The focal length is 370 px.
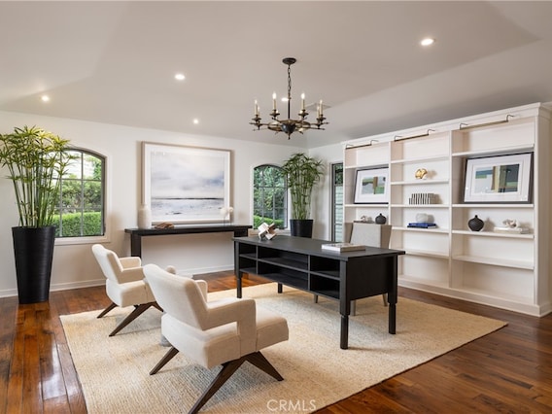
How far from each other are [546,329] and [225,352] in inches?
130

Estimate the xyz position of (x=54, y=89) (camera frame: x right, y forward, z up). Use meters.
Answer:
(-2.61, 4.31, 1.38)

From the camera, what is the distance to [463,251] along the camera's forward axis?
5.12m

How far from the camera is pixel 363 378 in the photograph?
259cm

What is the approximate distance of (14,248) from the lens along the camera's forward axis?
4.46 meters

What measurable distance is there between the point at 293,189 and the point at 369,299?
3.21m

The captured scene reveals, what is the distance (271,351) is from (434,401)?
1258 millimetres

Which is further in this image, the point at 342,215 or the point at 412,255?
the point at 342,215

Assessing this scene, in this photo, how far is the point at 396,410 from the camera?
2223mm

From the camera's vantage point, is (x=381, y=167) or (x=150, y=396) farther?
(x=381, y=167)

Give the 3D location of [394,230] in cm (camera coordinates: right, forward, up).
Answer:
(187, 584, -38)

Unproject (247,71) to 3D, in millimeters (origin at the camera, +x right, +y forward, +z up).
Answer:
(-311, 3976, 1468)

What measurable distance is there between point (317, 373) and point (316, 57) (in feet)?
9.27

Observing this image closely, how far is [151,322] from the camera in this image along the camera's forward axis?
3.75 m

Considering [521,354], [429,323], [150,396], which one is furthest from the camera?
[429,323]

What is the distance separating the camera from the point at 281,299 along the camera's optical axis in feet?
15.2

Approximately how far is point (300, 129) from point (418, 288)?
301cm

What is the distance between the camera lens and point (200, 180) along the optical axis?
638 cm

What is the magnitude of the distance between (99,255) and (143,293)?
0.56 meters

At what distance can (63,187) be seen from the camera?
5.29 meters

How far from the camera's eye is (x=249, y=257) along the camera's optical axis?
444 cm

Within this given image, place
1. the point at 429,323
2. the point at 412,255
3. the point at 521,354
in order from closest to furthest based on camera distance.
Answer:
the point at 521,354, the point at 429,323, the point at 412,255

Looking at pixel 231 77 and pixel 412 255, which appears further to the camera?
pixel 412 255
